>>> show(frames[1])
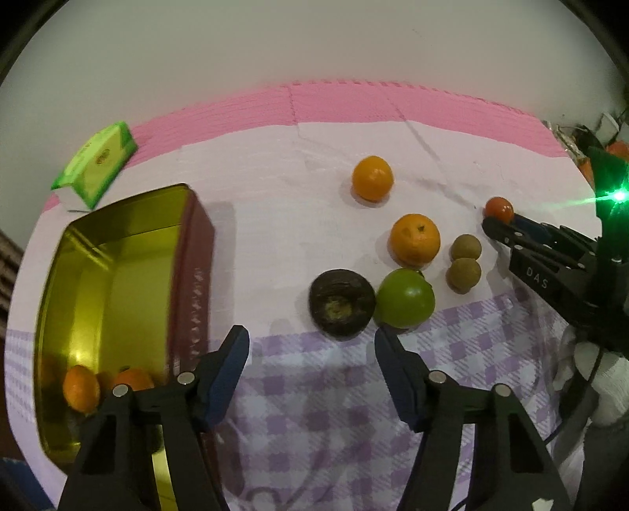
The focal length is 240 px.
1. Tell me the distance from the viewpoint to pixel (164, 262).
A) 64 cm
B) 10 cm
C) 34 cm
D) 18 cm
D
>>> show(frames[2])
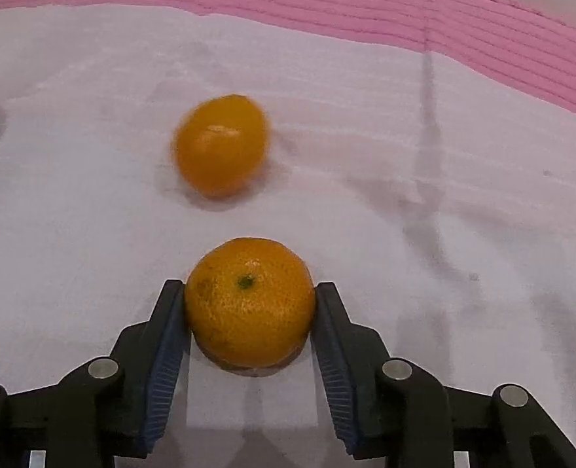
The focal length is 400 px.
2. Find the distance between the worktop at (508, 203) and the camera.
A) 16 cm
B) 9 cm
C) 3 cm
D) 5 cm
A
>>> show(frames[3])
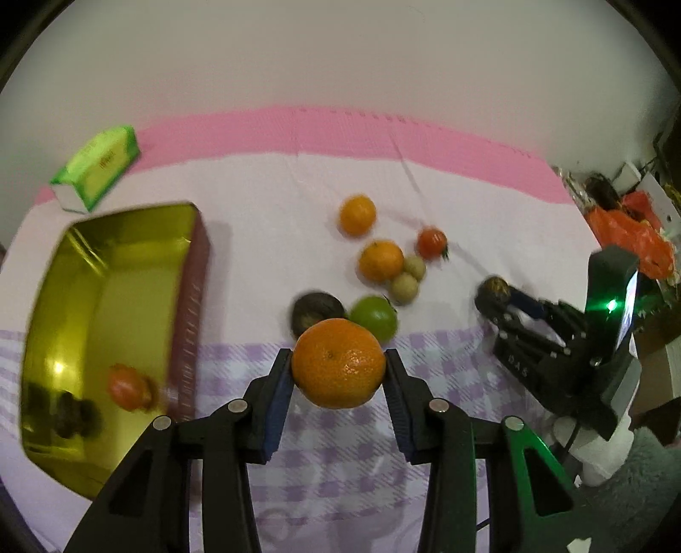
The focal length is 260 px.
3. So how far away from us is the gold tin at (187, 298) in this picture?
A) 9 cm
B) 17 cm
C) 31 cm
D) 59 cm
B
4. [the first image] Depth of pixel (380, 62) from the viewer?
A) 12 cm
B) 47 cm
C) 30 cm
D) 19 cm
C
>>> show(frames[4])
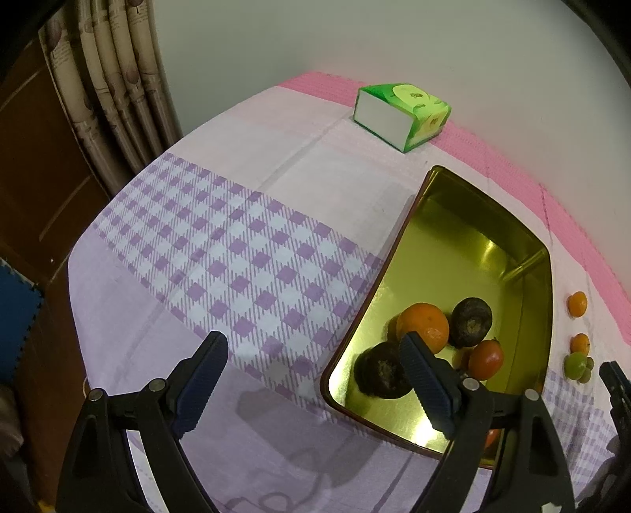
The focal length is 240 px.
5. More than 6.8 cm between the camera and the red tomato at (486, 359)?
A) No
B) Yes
B
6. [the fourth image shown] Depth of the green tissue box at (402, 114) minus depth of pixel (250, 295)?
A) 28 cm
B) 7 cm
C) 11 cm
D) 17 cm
B
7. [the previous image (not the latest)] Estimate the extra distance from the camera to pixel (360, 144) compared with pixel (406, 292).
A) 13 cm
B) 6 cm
A
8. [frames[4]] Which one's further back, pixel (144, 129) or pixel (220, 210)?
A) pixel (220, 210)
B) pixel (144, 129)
B
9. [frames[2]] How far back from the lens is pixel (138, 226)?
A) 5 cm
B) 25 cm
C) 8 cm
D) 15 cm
D
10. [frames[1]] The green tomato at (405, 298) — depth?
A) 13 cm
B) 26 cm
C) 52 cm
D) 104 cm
A
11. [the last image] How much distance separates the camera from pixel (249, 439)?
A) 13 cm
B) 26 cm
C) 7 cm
A
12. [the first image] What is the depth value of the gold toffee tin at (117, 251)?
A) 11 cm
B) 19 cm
B
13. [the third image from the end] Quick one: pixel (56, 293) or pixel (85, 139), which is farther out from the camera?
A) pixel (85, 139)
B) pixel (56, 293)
A
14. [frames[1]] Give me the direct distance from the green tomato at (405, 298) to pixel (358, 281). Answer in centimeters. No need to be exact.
3 cm
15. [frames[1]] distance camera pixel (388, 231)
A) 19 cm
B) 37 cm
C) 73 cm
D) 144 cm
A
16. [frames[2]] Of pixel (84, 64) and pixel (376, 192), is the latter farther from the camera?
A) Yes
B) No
B
